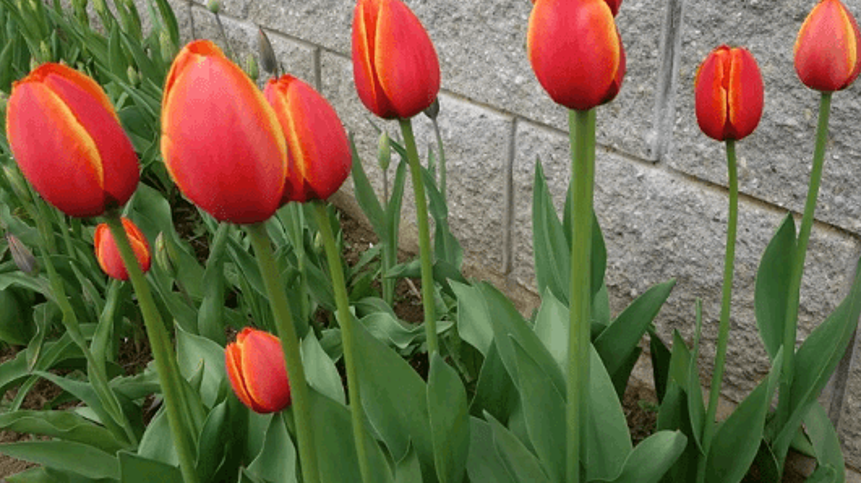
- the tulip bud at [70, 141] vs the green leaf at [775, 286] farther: the green leaf
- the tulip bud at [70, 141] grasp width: 52 mm
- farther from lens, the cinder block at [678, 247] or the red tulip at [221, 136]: the cinder block
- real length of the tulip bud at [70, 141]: 74 mm
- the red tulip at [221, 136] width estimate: 53 mm
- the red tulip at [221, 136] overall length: 85 mm
